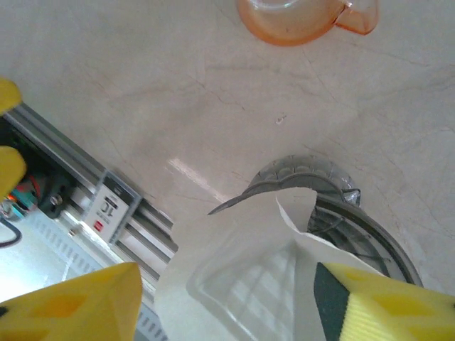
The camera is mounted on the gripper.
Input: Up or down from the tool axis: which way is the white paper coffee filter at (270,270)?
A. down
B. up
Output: A.
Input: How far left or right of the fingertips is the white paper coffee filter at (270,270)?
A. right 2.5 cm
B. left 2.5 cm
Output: A.
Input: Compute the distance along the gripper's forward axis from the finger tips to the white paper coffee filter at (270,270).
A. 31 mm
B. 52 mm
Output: B.
